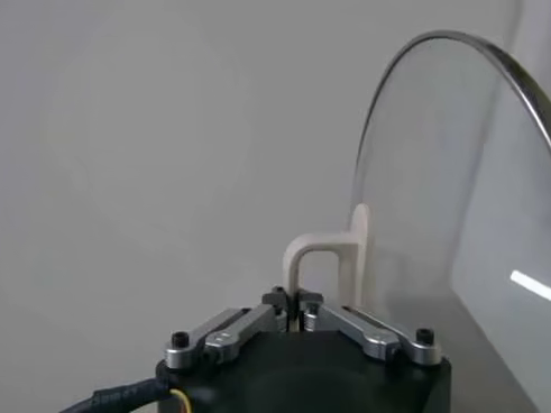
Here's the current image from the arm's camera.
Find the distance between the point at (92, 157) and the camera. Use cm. 60.8 centimetres
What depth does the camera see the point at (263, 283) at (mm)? 675 millimetres
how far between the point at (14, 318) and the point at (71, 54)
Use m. 0.512 metres
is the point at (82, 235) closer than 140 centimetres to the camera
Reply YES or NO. YES
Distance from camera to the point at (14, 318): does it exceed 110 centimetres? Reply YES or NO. NO
